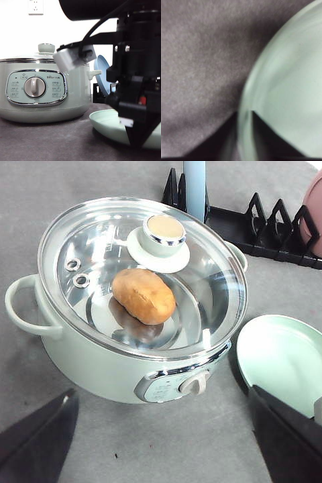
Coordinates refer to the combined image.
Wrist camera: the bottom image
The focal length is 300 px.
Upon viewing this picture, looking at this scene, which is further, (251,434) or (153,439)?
(251,434)

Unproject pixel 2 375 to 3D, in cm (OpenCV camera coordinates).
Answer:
(-19.5, 6.6, 38.3)

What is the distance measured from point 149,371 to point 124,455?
130mm

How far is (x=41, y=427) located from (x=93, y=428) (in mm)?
299

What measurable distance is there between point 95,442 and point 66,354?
11.5cm

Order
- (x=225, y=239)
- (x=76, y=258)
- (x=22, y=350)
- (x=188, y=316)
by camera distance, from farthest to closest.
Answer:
1. (x=225, y=239)
2. (x=188, y=316)
3. (x=22, y=350)
4. (x=76, y=258)

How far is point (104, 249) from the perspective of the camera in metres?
0.42

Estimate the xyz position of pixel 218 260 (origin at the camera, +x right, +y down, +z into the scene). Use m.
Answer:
(0.078, -0.083, 0.412)

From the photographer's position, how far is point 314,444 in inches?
3.17

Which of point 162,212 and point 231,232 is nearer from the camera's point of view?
point 162,212

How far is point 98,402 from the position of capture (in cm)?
39.2

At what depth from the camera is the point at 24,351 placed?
16.03 inches

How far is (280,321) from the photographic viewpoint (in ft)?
1.74

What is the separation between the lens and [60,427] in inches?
4.15

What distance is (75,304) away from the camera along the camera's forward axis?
1.313 ft

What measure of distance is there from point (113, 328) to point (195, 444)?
18.7 cm

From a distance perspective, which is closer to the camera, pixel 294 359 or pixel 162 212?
pixel 162 212

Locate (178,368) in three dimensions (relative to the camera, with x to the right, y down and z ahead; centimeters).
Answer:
(1.8, 4.7, 30.9)

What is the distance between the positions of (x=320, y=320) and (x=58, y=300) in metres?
0.50

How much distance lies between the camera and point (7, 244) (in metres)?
0.50

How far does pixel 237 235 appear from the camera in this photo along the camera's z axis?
66.6 cm

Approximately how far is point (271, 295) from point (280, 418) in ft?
1.76

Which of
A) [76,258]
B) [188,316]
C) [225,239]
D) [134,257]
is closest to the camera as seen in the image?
[134,257]
